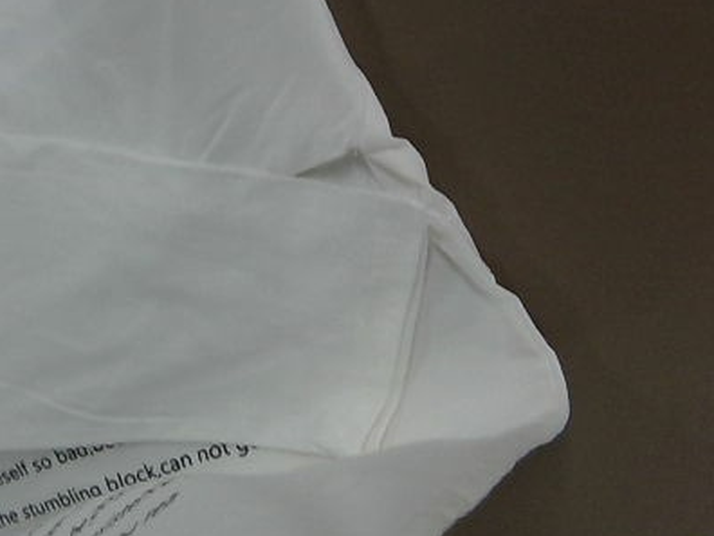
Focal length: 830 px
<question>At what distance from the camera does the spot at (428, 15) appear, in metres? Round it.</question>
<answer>Maybe 0.35 meters.</answer>
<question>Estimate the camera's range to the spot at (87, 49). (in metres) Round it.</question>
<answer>About 0.38 meters from the camera.</answer>
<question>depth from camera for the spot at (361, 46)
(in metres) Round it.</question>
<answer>Approximately 0.36 meters.</answer>
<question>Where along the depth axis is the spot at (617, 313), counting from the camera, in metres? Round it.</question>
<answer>0.36 meters from the camera.</answer>
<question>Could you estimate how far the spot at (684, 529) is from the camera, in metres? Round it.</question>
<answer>The camera is 0.38 meters from the spot at (684, 529).</answer>
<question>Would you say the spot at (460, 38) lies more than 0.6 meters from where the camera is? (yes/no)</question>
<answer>no</answer>
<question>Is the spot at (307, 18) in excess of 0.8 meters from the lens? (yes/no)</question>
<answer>no</answer>
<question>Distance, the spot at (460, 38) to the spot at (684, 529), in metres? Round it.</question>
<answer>It's about 0.23 meters.</answer>
